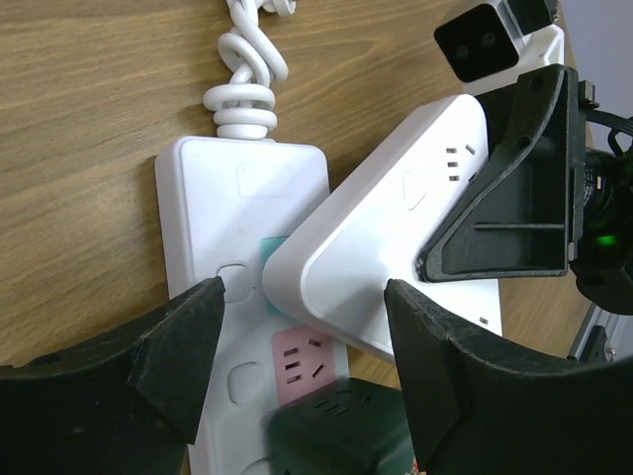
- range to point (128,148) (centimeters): 16.4
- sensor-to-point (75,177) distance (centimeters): 15.1
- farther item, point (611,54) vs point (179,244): point (611,54)
